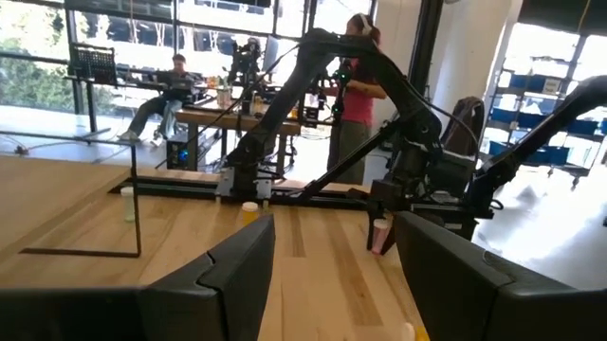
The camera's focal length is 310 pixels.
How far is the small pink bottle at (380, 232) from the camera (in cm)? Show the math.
Actual size: about 6.7 cm
Edge pixels: (378, 254), (382, 219)
Size in the image = sqrt((382 - 378)^2 + (254 - 219)^2) = 35 px
Depth = focal length * actual size / size in the image = 310 * 6.7 / 35 = 59.3 cm
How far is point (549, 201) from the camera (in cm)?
391.3
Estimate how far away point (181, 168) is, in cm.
249.8
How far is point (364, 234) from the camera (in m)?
0.647
